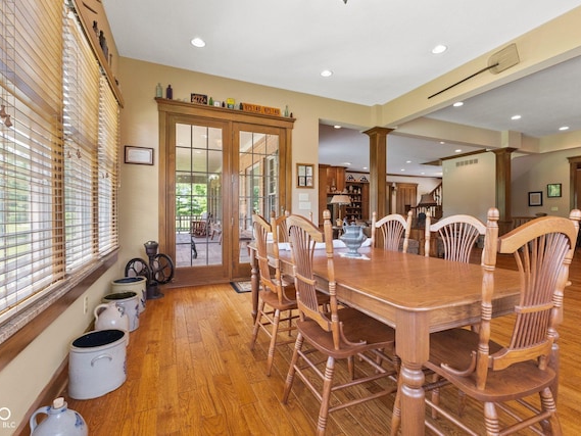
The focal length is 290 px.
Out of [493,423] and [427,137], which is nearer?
[493,423]

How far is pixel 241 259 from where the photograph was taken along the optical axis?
167 inches

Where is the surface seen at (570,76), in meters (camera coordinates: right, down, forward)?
(3.80, -1.93, 3.85)

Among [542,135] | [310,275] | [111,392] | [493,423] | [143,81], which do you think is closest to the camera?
[493,423]

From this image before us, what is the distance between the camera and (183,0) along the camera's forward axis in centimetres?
258

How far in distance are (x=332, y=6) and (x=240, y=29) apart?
3.18ft

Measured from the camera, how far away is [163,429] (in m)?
1.39

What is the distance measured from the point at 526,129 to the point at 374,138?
4.07 meters

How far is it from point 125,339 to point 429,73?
14.5 ft

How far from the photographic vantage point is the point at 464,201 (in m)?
8.50

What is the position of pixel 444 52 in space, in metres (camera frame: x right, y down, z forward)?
(1.79, -1.92, 3.32)

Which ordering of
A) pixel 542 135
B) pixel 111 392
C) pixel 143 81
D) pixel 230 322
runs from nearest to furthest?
pixel 111 392
pixel 230 322
pixel 143 81
pixel 542 135

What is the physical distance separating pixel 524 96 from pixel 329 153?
4678 mm

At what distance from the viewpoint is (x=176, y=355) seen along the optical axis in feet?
6.86

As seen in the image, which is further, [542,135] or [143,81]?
[542,135]

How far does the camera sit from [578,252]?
6943mm

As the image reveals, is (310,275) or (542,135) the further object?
(542,135)

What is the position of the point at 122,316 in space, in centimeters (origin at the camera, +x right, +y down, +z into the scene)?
(-121, 71, 209)

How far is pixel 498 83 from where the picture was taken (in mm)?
3374

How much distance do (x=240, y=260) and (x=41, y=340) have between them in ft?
9.19

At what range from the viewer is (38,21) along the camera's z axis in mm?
1456

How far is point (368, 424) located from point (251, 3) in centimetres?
327

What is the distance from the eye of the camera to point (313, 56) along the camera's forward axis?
3.48 meters
